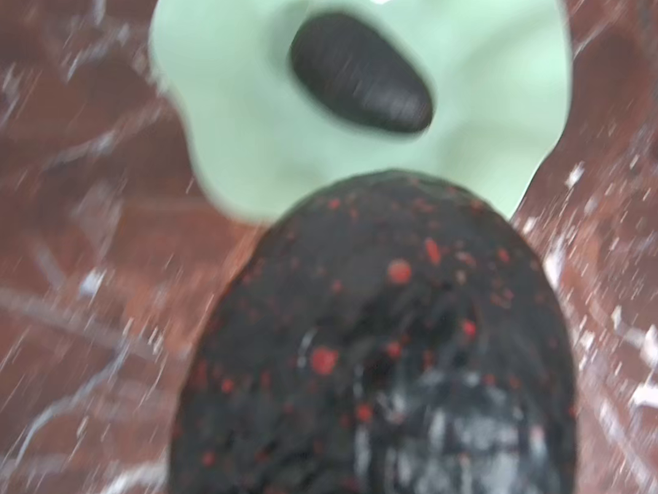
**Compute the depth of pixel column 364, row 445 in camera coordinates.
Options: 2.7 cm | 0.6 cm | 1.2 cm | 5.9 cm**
5.9 cm

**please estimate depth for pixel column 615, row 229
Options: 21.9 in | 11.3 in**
11.3 in

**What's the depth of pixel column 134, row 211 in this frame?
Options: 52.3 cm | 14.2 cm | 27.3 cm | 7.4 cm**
27.3 cm

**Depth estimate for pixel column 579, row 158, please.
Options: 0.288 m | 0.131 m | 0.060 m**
0.288 m

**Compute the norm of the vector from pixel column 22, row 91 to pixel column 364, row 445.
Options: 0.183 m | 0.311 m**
0.311 m

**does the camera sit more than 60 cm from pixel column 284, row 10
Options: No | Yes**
No

